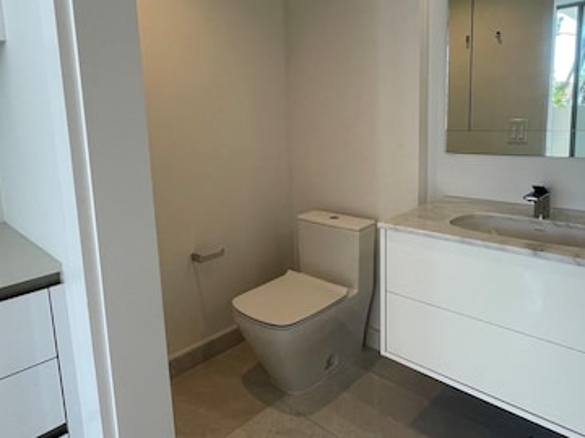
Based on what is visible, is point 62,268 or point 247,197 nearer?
point 62,268

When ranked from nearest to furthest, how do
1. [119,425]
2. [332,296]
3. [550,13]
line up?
[119,425] < [550,13] < [332,296]

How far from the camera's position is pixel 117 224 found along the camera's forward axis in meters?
0.88

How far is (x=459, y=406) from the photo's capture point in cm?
199

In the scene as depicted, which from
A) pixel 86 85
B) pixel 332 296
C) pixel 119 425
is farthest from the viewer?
pixel 332 296

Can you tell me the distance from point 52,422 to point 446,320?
1.28 metres

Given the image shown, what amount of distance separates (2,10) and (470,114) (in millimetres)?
1757

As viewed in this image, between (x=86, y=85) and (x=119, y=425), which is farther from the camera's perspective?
(x=119, y=425)

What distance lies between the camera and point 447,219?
1.71 m

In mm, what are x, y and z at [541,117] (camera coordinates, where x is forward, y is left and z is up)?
(1701, -943, 402)

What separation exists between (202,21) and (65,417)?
171 centimetres

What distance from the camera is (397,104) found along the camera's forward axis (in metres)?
2.01

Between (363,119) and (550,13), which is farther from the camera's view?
(363,119)

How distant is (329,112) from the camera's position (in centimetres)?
230

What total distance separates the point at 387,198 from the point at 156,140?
115 cm

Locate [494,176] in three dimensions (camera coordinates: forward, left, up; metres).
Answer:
(1.88, -0.84, 0.20)

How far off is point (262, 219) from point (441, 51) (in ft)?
4.15

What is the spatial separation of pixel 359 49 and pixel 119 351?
175 centimetres

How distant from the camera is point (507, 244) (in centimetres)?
142

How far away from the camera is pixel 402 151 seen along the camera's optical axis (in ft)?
6.74

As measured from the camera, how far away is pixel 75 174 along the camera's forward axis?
811mm

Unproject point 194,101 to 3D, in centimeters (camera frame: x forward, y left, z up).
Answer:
(201, 49, 59)

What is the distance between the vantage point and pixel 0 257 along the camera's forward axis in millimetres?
1150
